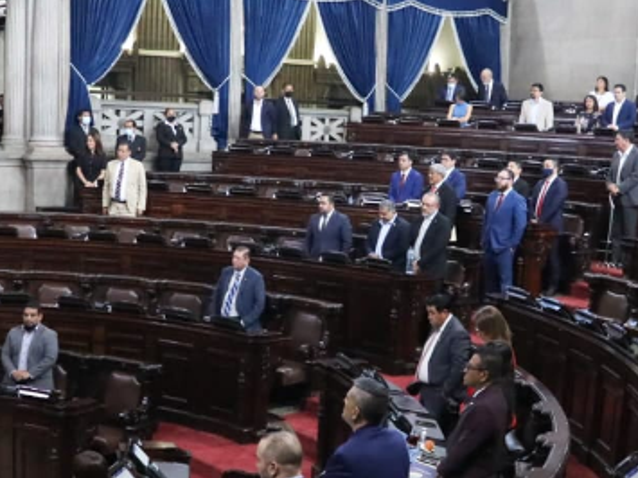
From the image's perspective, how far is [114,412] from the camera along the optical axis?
325 inches

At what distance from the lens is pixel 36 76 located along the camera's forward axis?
51.6ft

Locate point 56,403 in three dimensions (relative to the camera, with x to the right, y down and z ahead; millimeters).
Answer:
(-1796, 1129, 7716)

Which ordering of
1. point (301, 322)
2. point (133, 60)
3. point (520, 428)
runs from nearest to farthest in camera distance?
point (520, 428), point (301, 322), point (133, 60)

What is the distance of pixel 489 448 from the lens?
5133 mm

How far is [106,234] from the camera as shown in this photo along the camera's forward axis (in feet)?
38.2

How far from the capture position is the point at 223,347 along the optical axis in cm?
894

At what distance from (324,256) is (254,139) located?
24.8ft

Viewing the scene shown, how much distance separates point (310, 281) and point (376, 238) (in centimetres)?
73

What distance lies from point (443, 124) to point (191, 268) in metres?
7.96

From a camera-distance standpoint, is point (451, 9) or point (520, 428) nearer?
point (520, 428)

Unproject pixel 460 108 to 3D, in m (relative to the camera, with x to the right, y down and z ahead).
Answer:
(2.27, -2.08, 18.21)

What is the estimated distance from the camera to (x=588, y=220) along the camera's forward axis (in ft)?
41.8

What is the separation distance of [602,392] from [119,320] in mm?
4037

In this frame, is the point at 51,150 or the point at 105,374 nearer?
the point at 105,374

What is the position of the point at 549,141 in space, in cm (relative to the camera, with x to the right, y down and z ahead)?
(311, -132, 1535)

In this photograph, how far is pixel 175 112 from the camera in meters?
17.2

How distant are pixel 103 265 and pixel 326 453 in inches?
169

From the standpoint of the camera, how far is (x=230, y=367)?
892cm

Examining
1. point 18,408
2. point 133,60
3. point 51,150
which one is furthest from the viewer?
point 133,60

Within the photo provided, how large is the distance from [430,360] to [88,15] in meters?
11.2

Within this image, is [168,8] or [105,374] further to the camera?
[168,8]

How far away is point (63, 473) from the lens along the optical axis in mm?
7709
